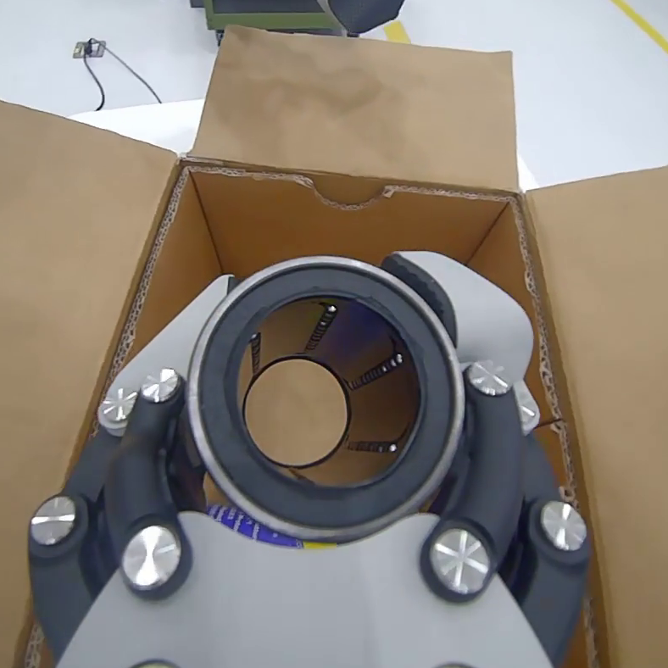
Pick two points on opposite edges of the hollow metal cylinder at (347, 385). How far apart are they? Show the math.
Physical span: about 5.2 cm
Edges: (205, 465), (445, 330)
Apparent span = sqrt((445 - 205)^2 + (465 - 330)^2) = 275 px
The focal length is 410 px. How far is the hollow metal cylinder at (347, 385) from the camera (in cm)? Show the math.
Distance = focal length * physical span / apparent span = 410 * 5.2 / 275 = 7.8 cm
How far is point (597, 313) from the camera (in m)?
0.21
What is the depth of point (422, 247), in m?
0.33
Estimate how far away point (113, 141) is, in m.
0.26
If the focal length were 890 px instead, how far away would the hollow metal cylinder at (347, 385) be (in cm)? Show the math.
Distance = focal length * physical span / apparent span = 890 * 5.2 / 275 = 16.8 cm
